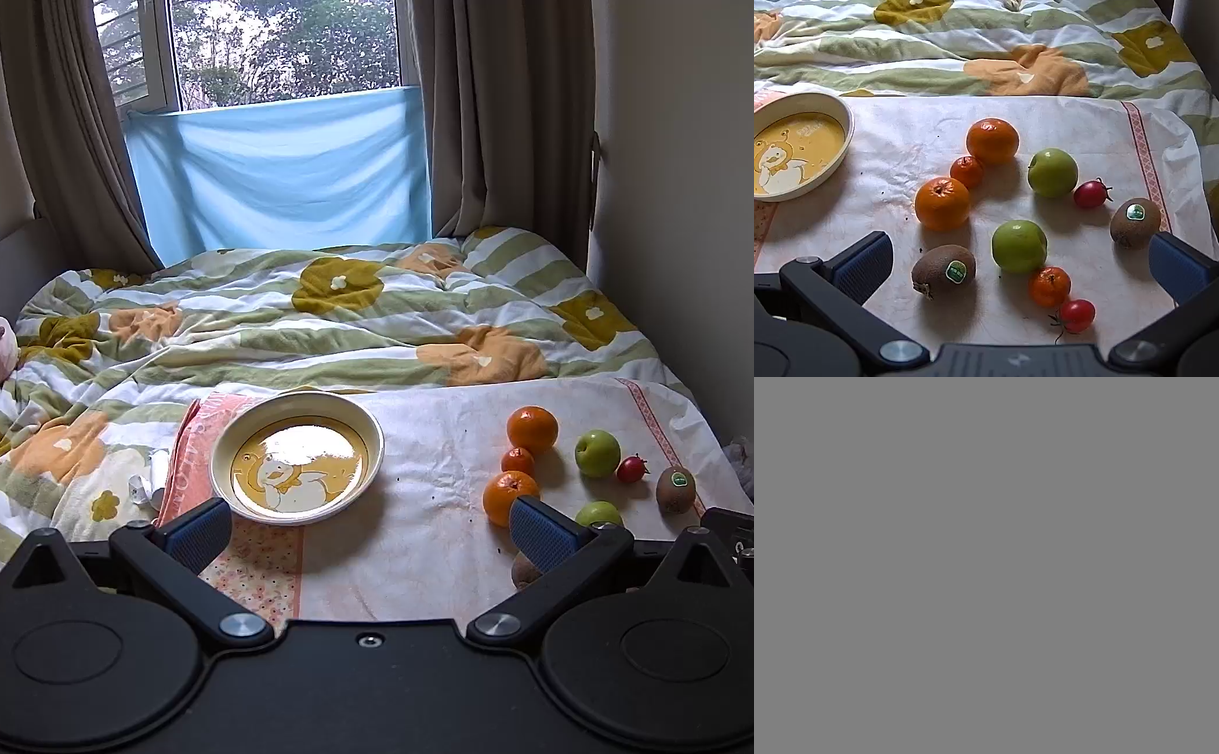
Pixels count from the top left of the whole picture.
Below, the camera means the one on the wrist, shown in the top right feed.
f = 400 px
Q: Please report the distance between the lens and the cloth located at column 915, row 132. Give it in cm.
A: Around 52.4 centimeters.
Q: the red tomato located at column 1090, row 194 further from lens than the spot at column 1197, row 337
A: Yes.
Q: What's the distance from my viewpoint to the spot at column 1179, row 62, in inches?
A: It's about 32.8 inches away.
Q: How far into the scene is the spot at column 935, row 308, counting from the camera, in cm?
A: The camera is 37.0 centimeters from the spot at column 935, row 308.
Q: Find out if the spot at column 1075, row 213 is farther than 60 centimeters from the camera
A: No.
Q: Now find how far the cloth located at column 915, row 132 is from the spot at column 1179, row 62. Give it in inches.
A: approx 26.2 inches
